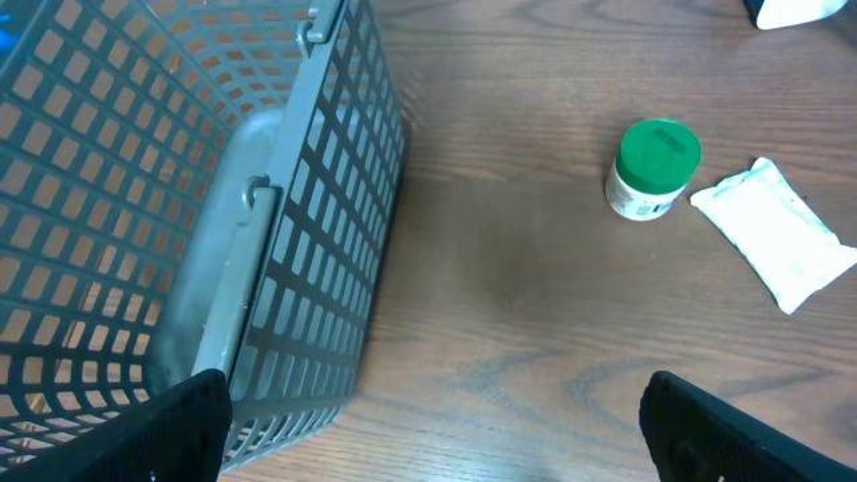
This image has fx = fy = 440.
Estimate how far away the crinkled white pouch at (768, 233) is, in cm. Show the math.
Physical size ~ 7.7 cm
Edge pixels: (743, 255), (804, 203)
Size in the image = sqrt((804 - 743)**2 + (255 - 203)**2) = 80 px
Depth = focal length * physical size / size in the image = 440 * 7.7 / 80 = 42.4 cm
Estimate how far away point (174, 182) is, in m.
0.465
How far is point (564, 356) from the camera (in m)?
0.406
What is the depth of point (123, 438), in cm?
7.0
